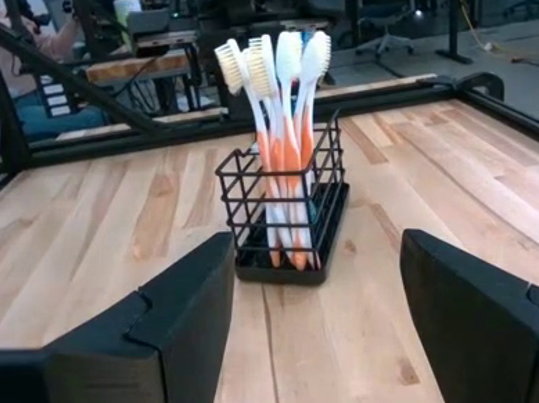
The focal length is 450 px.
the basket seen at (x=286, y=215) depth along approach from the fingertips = 8.5 inches
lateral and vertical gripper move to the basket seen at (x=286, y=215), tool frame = 0.3 inches left, 3.7 inches down
